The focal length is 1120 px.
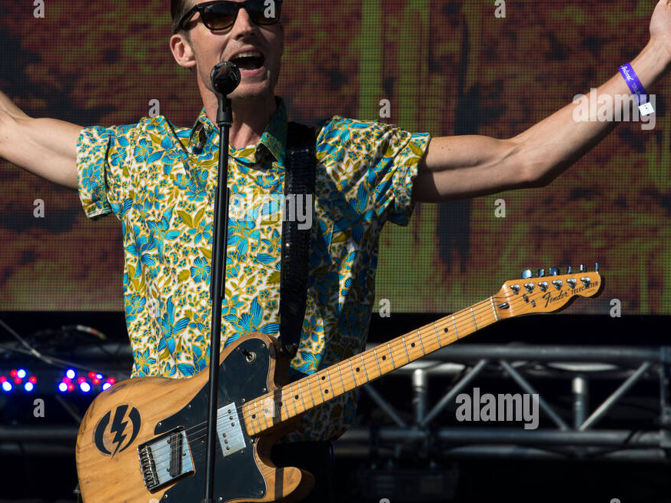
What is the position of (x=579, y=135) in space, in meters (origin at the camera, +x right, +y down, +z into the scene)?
(0.62, -0.30, 2.90)

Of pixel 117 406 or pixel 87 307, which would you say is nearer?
pixel 117 406

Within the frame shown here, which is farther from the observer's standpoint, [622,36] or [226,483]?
[622,36]

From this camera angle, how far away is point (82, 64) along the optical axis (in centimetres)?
525

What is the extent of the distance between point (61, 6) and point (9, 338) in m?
1.67

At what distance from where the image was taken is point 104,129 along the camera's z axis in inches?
124

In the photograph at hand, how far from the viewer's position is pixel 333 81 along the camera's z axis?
5222mm

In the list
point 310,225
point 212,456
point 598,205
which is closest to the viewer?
point 212,456

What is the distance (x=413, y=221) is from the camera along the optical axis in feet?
17.3

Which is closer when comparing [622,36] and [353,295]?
[353,295]

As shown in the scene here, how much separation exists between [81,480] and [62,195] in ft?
8.50

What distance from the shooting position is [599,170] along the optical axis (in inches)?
204

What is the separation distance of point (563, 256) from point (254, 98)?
8.44 ft

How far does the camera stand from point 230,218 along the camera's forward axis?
2.92 meters

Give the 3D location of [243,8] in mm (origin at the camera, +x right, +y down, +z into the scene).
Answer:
(-237, -626, 2884)

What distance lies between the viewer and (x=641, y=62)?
112 inches

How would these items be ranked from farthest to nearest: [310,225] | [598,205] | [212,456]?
[598,205] → [310,225] → [212,456]

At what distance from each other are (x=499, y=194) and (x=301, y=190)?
248 centimetres

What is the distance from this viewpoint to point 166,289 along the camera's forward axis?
9.52 feet

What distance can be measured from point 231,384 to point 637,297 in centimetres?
287

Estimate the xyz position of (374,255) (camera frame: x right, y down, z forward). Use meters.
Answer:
(0.10, 0.01, 2.99)

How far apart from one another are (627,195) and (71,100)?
2.60 m

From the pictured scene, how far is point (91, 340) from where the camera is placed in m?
5.30
